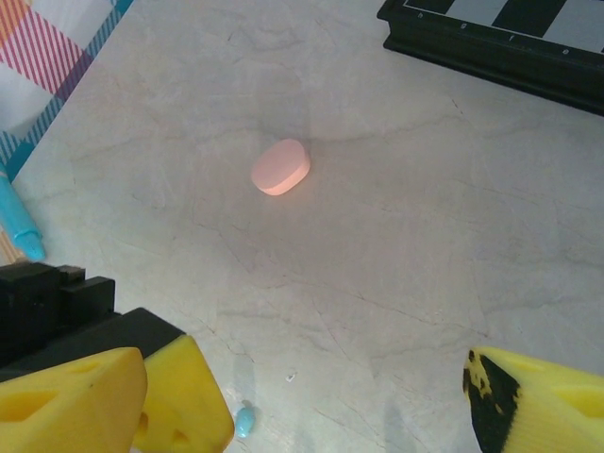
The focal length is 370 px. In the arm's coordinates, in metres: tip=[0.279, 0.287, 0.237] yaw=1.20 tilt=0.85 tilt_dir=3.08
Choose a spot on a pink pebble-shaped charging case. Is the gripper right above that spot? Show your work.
Pink pebble-shaped charging case: pixel (284, 164)
Spot straight below the gripper: (395, 361)
Offset right in the picture ≈ -0.083 m
Offset up in the picture ≈ 0.176 m
Picture right, in the arm's axes = (cos(yaw), sin(yaw)) = (cos(1.20), sin(1.20)) = (0.362, 0.932)
Picture up, in the arm's axes = (-sin(yaw), cos(yaw)) = (-0.932, 0.362)
Move = offset right · picture right + offset up · picture up = -0.083 · (0.362, 0.932) + 0.176 · (-0.932, 0.362) = (-0.194, -0.014) m
Goal = tip + move = (0.279, 0.287) + (-0.194, -0.014) = (0.085, 0.273) m
Length of the move = √((-0.194)² + (-0.014)²) = 0.195 m
Lined up (within 0.02 m)? 0.195 ≥ 0.02, so no
